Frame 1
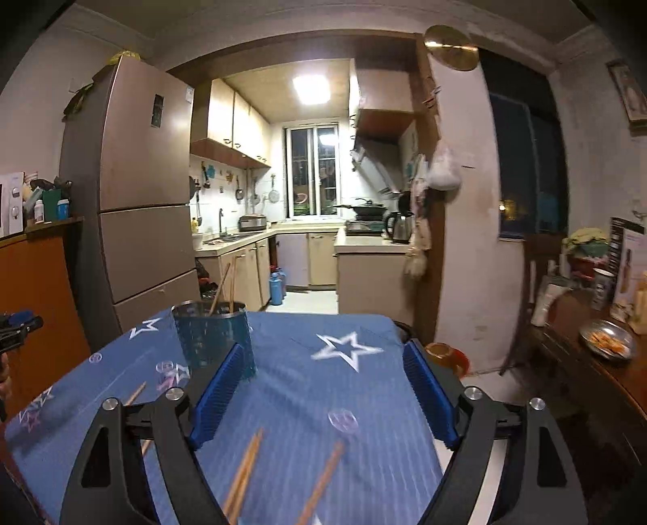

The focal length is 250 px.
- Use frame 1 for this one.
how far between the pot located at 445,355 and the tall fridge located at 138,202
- 158.7 cm.
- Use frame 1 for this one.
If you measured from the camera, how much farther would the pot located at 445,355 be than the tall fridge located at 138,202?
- 33.7 cm.
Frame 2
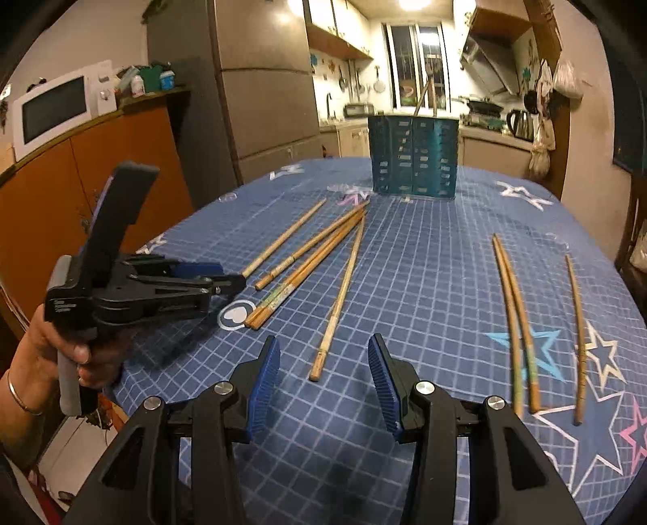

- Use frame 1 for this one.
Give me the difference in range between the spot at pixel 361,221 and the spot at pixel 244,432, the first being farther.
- 171.9 cm.
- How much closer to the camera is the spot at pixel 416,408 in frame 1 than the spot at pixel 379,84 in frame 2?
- 213.4 cm.
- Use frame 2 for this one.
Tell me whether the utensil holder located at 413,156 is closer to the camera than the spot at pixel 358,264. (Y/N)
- N.
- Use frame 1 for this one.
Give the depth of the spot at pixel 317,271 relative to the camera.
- 304.0 cm.
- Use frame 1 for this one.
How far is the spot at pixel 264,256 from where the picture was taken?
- 255.4 cm.
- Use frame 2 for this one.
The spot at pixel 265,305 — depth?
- 20.2 cm.
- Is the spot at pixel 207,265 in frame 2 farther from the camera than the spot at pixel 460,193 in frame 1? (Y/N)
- N.
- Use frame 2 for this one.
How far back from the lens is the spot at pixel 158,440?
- 4.6 cm.
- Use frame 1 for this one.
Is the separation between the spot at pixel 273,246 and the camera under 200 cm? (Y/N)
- N.
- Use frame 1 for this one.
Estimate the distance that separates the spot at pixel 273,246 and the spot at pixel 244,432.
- 280.1 cm.
